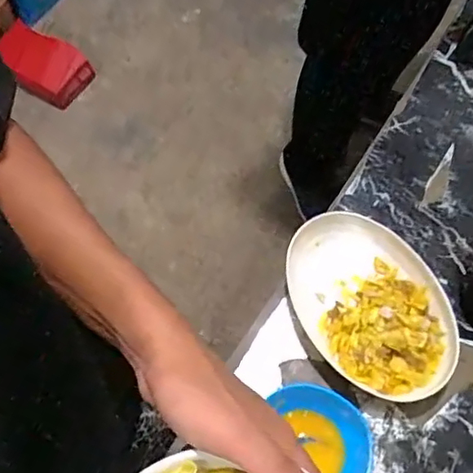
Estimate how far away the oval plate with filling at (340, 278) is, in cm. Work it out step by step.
Edges: (295, 232), (446, 384)
True size ≈ 25.2 cm
Size in pixels = sqrt((446 - 295)^2 + (384 - 232)^2) = 214 px
Focal length ≈ 570 px
Distance = focal length * true size / size in pixels = 570 * 25.2 / 214 = 67.1 cm
